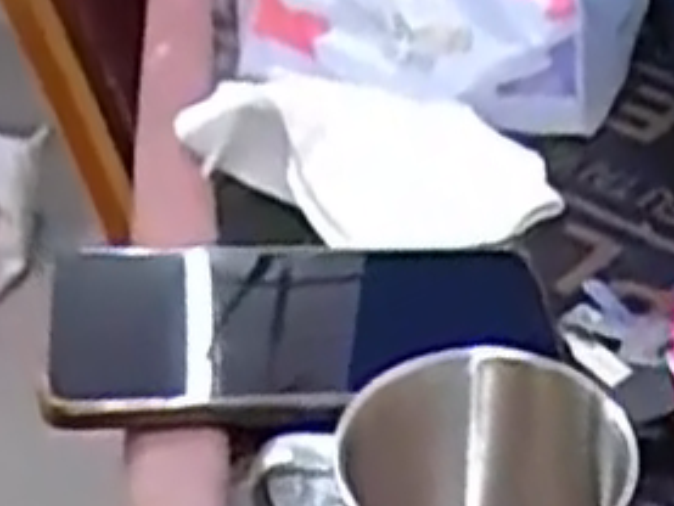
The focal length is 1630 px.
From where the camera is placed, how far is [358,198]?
1.993ft

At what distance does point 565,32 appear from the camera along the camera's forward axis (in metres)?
0.60

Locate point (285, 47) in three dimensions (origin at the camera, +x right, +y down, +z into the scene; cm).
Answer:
(-2.0, -8.1, 64.2)

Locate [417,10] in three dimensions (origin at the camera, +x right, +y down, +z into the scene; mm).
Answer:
(30, -90, 607)

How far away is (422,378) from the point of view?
0.43m

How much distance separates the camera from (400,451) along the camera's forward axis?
437 mm

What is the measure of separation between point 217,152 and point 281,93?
0.04 meters

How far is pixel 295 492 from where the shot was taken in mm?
491

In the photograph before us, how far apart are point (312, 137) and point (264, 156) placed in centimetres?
2.0

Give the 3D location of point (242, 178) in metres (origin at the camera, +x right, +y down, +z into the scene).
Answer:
(-0.035, -0.027, 0.605)

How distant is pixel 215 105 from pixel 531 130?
4.80 inches

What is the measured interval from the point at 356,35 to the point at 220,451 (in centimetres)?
20.5

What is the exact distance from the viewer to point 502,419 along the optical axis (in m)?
0.42

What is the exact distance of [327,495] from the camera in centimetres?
49.4

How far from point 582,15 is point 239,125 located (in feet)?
0.44

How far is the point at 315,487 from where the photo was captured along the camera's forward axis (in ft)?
1.62

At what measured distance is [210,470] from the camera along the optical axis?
1.587 ft

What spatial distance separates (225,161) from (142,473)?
156 mm
